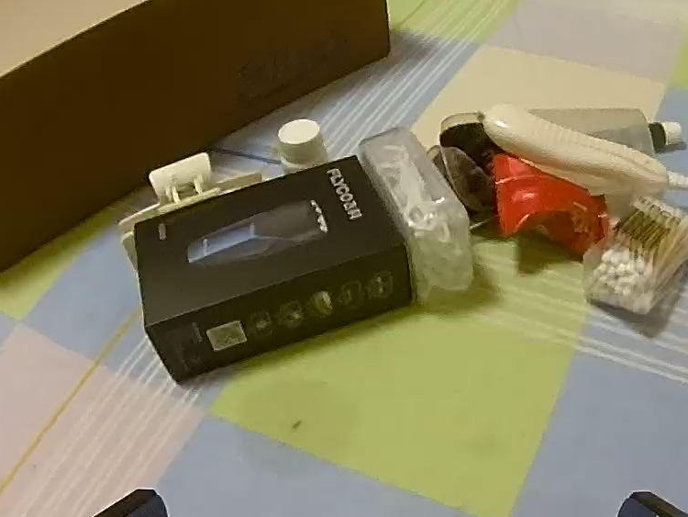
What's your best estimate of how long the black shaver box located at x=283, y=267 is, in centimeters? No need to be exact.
Around 13cm
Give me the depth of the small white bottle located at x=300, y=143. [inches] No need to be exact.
Around 15in
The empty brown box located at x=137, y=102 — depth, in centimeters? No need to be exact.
Around 39cm
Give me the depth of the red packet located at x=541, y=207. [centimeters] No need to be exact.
Around 34cm
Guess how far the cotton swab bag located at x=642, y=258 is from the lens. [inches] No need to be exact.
Around 13in
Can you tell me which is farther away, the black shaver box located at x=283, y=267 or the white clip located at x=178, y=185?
The white clip
